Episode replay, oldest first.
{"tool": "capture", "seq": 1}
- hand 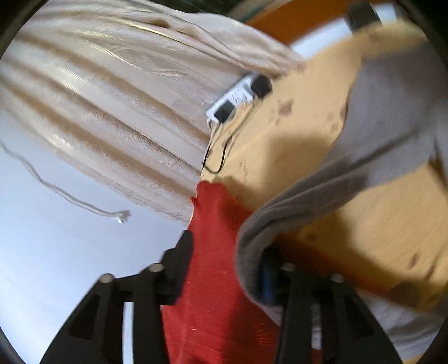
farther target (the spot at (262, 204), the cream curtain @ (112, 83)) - The cream curtain @ (112, 83).
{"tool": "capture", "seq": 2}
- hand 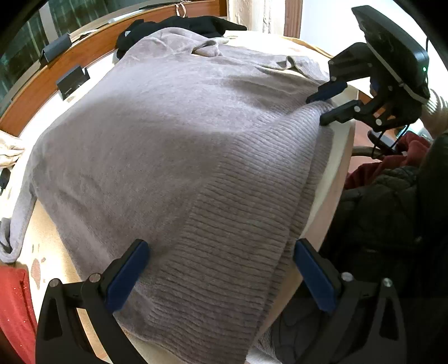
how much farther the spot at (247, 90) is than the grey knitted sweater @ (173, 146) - 4 centimeters.
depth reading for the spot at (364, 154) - 29 centimeters.
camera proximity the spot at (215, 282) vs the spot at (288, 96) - The spot at (215, 282).
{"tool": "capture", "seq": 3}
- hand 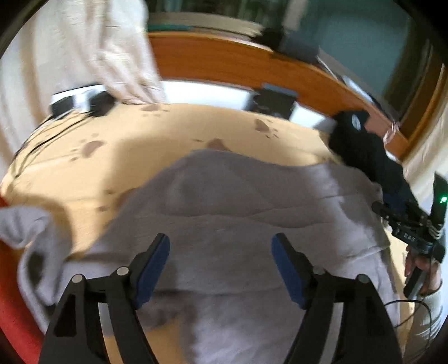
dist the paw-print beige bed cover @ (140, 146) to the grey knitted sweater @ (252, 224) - 20 centimeters.
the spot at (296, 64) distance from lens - 28 centimeters.
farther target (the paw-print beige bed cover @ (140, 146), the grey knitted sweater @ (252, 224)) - The paw-print beige bed cover.
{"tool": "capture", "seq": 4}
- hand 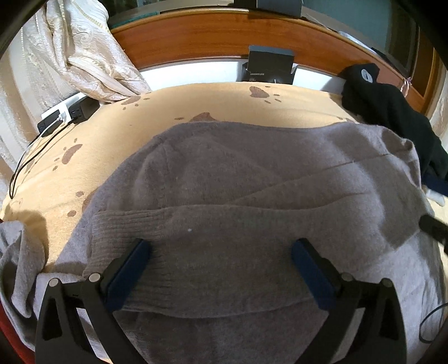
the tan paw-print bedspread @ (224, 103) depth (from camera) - 24 centimeters.
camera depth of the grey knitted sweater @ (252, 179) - 13 centimeters.
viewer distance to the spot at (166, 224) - 11 centimeters.
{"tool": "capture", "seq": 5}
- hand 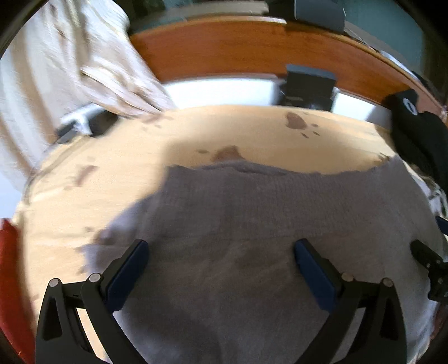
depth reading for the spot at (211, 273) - 10 centimeters.
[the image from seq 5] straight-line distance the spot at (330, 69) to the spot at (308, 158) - 20 centimeters.
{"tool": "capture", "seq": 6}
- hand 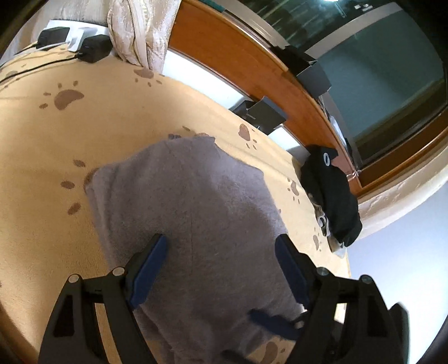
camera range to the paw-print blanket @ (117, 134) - 16 centimeters.
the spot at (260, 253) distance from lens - 17 centimeters.
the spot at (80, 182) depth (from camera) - 12 centimeters.
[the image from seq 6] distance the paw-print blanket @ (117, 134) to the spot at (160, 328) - 20 centimeters.
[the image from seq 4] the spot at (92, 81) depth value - 19 centimeters.
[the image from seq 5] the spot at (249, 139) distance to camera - 21 centimeters.
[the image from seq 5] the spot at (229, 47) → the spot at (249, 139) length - 17 centimeters.
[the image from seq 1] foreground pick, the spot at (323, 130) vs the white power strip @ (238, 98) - The spot at (323, 130).
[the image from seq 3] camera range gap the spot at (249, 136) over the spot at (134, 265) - 23 centimeters.
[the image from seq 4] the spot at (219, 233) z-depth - 11 centimeters.
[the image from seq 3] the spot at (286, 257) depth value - 8 centimeters.
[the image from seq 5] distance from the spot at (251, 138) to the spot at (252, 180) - 9 centimeters.
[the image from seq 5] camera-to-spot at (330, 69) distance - 20 centimeters.
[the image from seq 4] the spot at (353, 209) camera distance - 12 centimeters.
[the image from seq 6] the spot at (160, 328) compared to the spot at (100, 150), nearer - The spot at (160, 328).
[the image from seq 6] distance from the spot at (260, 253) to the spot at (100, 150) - 20 centimeters.
